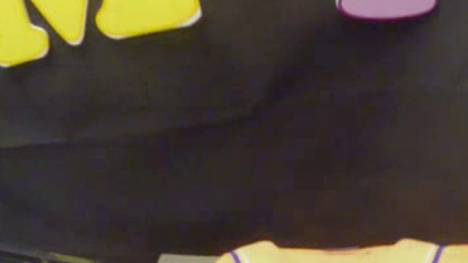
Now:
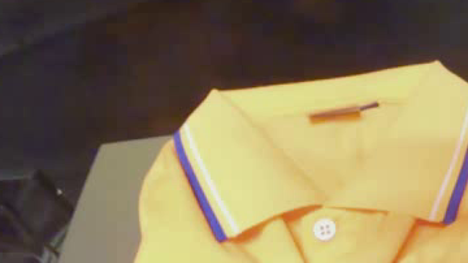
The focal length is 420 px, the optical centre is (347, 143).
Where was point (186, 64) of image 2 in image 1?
[214, 187]
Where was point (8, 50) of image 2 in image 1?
[55, 138]
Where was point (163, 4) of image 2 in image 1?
[200, 130]
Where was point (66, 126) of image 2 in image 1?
[103, 220]
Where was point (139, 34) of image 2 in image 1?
[176, 151]
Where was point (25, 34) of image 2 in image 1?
[74, 129]
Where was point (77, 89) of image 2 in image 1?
[112, 185]
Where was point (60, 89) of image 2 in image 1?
[97, 182]
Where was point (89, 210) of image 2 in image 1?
out of view
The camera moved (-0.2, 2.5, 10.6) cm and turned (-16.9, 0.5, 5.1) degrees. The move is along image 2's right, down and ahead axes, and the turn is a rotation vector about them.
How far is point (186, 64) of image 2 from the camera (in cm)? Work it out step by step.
In image 1: (214, 187)
Lens distortion: too large to triangulate
Estimated depth ≈ 54.7 cm
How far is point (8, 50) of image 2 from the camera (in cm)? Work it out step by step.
In image 1: (55, 138)
Lens distortion: too large to triangulate
Estimated depth ≈ 44.1 cm
